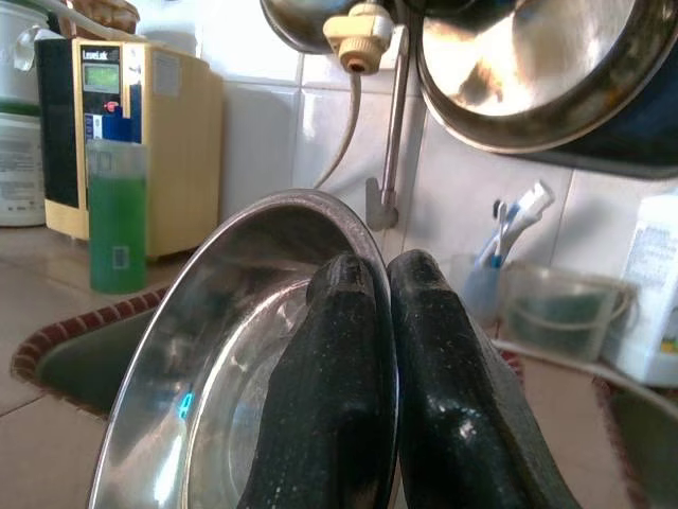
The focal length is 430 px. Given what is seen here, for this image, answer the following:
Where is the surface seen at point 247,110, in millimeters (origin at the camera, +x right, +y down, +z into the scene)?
(-143, -219, 672)

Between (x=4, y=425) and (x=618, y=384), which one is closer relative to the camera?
(x=4, y=425)

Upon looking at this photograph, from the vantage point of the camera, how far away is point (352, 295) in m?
0.08

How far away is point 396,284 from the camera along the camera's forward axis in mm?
87

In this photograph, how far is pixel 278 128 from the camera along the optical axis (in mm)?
656

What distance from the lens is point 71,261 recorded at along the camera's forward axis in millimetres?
575

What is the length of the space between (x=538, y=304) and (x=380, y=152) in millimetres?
289

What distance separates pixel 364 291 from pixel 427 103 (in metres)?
0.52

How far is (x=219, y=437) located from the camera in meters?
0.18

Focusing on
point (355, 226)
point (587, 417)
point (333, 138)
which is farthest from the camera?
point (333, 138)

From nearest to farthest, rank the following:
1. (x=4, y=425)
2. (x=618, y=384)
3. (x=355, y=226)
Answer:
(x=355, y=226) < (x=4, y=425) < (x=618, y=384)

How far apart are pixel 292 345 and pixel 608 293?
463mm

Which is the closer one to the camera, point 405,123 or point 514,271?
point 514,271

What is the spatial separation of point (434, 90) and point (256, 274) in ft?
1.34

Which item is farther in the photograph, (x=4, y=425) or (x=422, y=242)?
(x=422, y=242)

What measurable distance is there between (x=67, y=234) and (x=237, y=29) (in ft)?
1.33

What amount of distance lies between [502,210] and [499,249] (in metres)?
0.05

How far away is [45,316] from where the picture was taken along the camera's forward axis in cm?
41.3

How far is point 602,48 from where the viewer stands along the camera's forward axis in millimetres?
391

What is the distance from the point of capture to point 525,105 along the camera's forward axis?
0.44 meters

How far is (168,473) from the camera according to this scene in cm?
17.5

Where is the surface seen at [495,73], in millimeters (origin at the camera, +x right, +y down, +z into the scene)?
(170, -190, 456)

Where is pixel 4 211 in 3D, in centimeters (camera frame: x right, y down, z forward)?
(-52.3, -6.0, 66.6)
